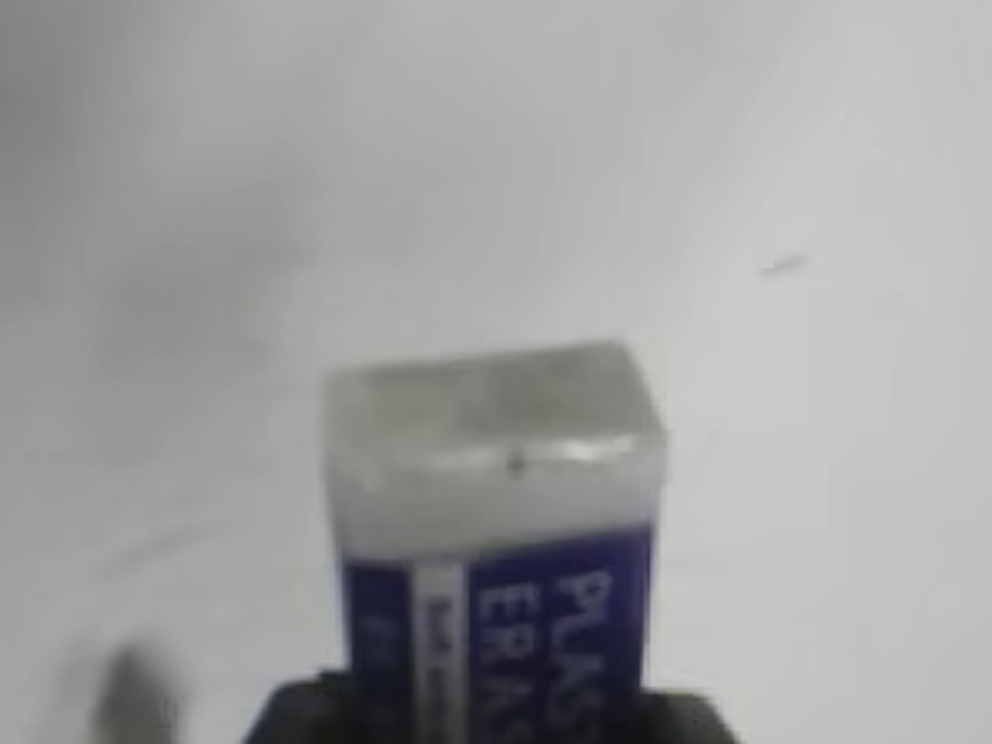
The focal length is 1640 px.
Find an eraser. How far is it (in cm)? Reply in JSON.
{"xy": [494, 480], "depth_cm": 9.9}
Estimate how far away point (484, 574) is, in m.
0.10
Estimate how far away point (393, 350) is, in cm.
22.6
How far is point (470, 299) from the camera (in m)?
0.23
